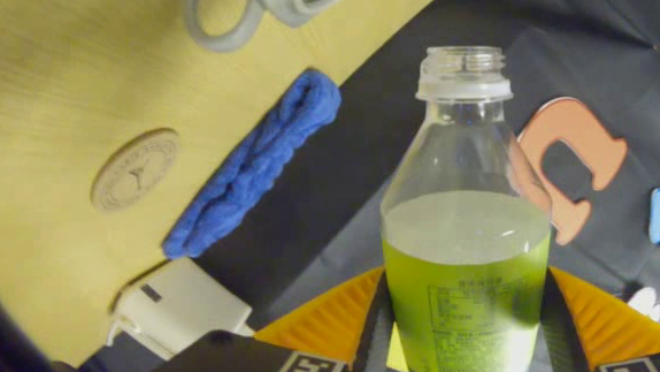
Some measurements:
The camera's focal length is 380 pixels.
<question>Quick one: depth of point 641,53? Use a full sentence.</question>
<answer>The estimated depth of point 641,53 from the camera is 76.9 cm.</answer>
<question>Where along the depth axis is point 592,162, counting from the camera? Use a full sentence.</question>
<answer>Relative to the camera, point 592,162 sits at a depth of 77.6 cm.</answer>
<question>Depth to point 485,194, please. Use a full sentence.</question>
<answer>Relative to the camera, point 485,194 sits at a depth of 10.6 cm.</answer>
